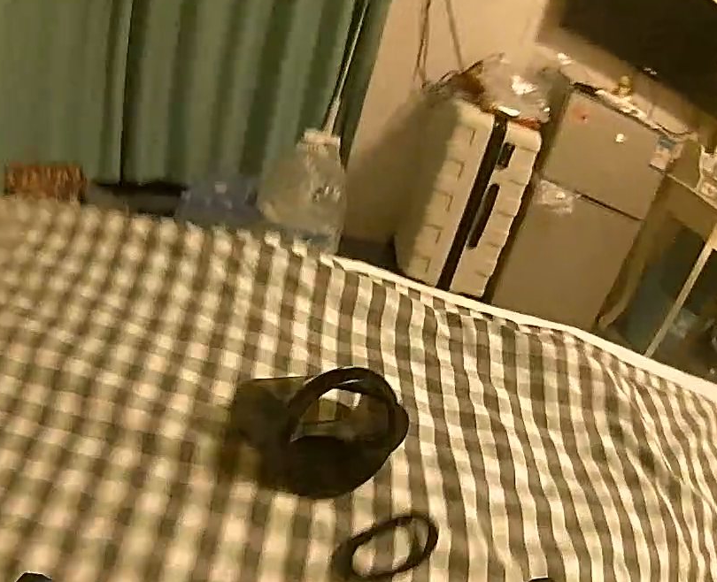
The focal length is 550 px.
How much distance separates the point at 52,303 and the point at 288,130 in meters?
1.70

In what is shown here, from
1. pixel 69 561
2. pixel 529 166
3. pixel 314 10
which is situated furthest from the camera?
pixel 314 10

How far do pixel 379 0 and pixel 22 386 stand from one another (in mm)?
1751

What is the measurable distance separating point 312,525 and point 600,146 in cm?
152.3

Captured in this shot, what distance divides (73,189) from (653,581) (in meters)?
1.69

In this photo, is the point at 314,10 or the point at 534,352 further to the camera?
the point at 314,10

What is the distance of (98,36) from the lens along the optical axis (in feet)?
5.16

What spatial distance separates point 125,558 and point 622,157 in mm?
1636

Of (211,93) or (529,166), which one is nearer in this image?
(529,166)

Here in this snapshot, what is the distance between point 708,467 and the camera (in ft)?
1.05

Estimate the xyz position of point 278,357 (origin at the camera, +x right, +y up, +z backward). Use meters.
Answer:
(-0.043, -0.036, -0.289)

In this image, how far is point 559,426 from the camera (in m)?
0.31

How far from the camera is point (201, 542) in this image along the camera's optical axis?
192mm

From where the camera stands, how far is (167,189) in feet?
6.34

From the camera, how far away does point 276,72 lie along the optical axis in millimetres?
1768

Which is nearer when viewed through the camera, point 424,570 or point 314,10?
point 424,570

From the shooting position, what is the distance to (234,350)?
284mm

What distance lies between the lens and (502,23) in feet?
5.36

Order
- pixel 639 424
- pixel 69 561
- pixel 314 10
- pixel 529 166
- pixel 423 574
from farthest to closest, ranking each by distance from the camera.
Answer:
1. pixel 314 10
2. pixel 529 166
3. pixel 639 424
4. pixel 423 574
5. pixel 69 561

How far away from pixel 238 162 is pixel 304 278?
171.8cm

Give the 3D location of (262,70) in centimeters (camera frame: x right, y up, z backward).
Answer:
(-30.4, 78.7, -177.8)

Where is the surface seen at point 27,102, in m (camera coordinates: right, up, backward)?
(-0.902, 0.604, -1.296)

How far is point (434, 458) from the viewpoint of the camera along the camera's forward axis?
0.875 feet
